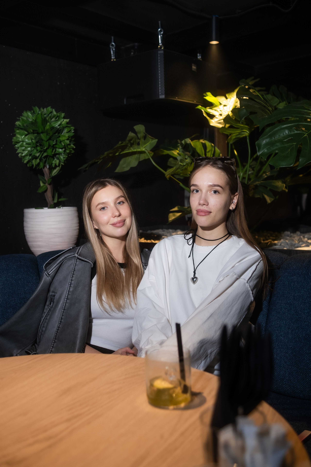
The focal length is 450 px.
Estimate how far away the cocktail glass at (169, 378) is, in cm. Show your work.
Edges: (168, 346), (168, 408)
Real size ≈ 11.8 cm
Size in the image = 408 - 346 = 62 px
Distance from the camera = focal length · real size / size in the image = 450 · 11.8 / 62 = 85.6 cm
